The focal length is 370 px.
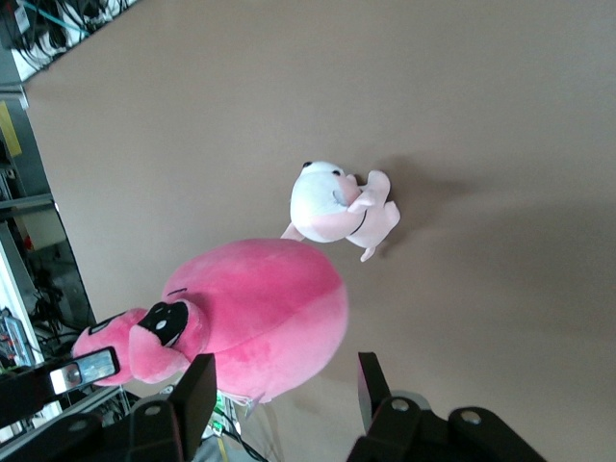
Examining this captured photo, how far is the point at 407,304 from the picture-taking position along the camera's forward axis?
2.106 feet

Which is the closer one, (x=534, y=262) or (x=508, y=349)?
(x=534, y=262)

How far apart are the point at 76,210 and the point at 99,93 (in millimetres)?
494

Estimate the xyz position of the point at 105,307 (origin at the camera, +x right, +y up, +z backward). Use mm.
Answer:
(-783, -287, -1414)

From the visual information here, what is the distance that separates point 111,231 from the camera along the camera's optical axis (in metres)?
1.211

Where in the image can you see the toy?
(260,313)

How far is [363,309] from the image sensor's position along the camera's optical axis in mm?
700

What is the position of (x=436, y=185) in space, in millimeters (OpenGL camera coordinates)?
(188, 71, -556)

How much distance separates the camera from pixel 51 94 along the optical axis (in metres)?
1.185

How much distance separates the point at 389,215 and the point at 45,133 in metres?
1.309

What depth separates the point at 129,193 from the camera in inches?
42.26

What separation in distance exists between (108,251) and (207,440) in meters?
0.710

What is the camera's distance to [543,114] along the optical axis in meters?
0.455

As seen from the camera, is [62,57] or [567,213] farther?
[62,57]

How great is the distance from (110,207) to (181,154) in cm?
44.5

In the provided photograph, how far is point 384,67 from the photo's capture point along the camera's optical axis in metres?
0.551

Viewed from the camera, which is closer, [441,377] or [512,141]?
[512,141]

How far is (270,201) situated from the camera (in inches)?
29.89
